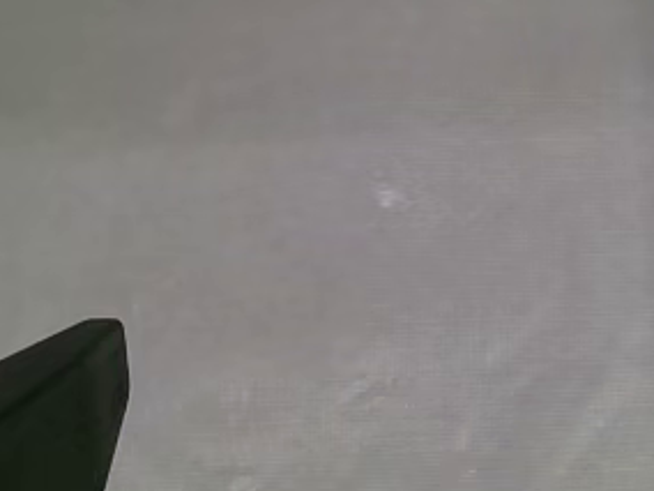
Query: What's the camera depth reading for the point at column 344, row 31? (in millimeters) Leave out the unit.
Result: 233
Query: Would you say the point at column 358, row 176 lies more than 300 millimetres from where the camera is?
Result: No
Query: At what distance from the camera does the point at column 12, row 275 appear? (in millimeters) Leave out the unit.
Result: 234
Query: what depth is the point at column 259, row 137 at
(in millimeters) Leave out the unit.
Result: 232
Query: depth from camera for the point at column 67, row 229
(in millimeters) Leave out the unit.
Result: 234
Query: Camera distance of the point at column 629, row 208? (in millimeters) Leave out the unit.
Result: 227
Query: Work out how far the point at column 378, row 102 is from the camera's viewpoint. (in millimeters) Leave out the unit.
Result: 231
